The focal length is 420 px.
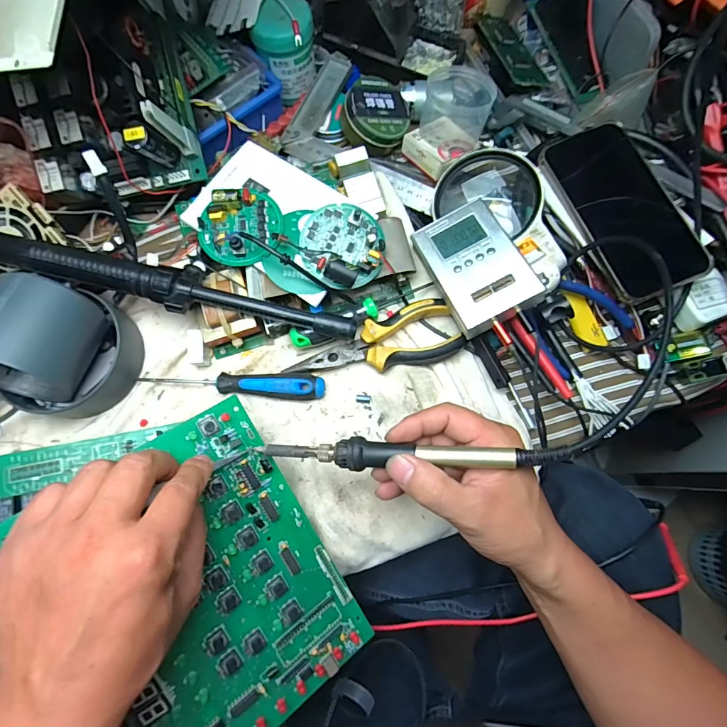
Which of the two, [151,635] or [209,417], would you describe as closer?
[151,635]

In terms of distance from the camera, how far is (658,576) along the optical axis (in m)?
0.34

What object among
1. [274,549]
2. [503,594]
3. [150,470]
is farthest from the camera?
[503,594]

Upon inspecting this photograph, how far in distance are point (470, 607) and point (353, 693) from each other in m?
0.12

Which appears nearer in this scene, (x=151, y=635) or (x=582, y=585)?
(x=151, y=635)

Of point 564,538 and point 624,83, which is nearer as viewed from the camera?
point 564,538

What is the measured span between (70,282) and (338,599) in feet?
1.11

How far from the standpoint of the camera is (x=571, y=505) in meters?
0.34

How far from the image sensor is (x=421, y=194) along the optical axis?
1.346 feet

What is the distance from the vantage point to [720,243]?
0.35 metres

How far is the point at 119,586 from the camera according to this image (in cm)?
18.8

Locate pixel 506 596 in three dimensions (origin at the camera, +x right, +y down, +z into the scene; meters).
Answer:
(0.121, 0.197, 0.352)

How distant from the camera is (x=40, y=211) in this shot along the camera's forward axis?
0.34m

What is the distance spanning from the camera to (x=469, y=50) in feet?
1.52

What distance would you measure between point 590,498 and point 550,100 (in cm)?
38.9

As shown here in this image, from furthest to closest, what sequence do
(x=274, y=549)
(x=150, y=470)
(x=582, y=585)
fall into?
(x=274, y=549) → (x=582, y=585) → (x=150, y=470)

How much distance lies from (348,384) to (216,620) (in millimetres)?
198

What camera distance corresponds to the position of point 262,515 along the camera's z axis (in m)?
0.30

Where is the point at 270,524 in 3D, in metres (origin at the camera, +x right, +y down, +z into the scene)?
(-0.069, 0.118, 0.306)

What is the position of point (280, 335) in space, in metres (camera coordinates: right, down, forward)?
(-0.076, -0.026, 0.379)

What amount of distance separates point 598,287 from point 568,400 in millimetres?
114

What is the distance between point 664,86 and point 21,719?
0.65 metres

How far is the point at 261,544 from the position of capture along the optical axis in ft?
0.99
